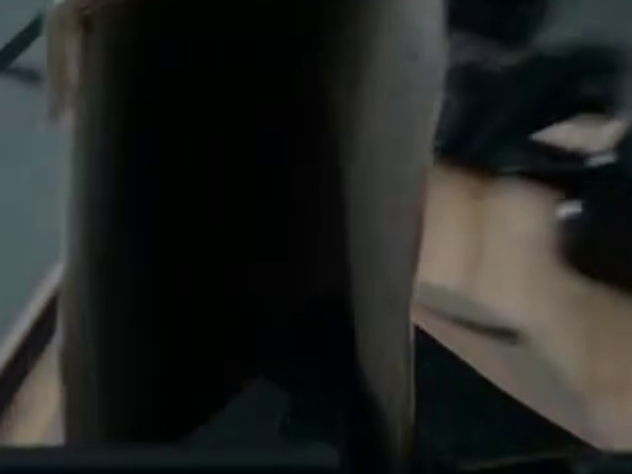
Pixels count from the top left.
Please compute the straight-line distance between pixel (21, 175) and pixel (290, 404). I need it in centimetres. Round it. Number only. 203
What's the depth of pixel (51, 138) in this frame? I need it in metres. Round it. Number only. 2.01
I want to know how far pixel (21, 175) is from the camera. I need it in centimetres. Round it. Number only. 190
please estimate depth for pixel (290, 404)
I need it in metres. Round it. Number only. 0.07
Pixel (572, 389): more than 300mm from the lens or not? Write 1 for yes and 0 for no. 1
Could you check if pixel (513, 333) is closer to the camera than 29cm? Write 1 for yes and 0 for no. 0
